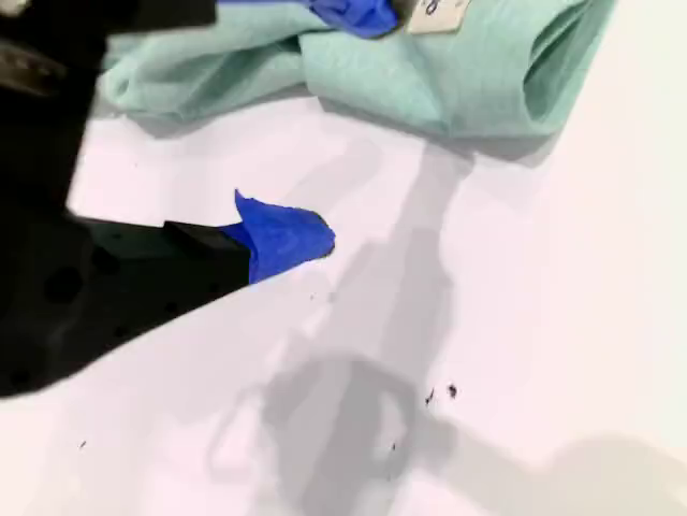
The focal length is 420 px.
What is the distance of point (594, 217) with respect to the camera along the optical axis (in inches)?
4.45

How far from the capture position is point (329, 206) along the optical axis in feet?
0.530

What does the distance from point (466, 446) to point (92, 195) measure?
22.9cm

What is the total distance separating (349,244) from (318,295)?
0.022 meters

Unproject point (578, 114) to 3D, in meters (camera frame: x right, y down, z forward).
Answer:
(0.067, -0.043, 0.122)

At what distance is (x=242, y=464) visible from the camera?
6.18 inches

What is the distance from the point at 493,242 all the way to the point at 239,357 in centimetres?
10.5

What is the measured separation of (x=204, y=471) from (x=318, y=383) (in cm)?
6.3

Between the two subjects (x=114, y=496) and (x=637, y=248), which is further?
(x=114, y=496)

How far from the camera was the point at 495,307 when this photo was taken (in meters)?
0.122

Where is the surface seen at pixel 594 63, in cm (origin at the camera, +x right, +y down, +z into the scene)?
(7.2, -5.8, 12.2)

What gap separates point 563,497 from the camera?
10.4cm

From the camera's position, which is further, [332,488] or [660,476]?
[332,488]

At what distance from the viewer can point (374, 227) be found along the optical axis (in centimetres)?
14.9

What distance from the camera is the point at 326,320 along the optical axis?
151mm

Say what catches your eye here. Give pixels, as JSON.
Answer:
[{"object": "white tag", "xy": [435, 14]}]

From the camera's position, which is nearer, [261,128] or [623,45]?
[623,45]

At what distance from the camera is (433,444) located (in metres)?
0.123
